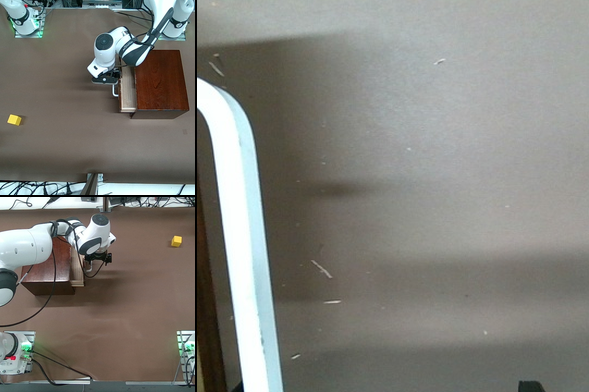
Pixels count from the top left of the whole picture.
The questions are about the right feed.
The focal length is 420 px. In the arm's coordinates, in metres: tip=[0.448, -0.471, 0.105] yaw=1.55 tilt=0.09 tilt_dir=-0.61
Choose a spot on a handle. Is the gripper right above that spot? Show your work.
Handle: pixel (249, 280)
Going straight down, the gripper lands at: (415, 295)
Offset right in the picture: about -0.036 m
Offset up in the picture: about 0.054 m
Picture right, in the arm's axes = (cos(yaw), sin(yaw)) = (cos(1.55), sin(1.55)) = (0.021, 1.000)
Picture up, in the arm's axes = (-sin(yaw), cos(yaw)) = (-1.000, 0.021)
Move = offset right * picture right + offset up * picture up = -0.036 * (0.021, 1.000) + 0.054 * (-1.000, 0.021) = (-0.055, -0.035) m
Goal = tip + move = (0.448, -0.471) + (-0.055, -0.035) = (0.393, -0.506) m
Length of the move = sqrt((-0.055)^2 + (-0.035)^2) = 0.065 m
Lined up (within 0.02 m)? 0.065 >= 0.02, so no
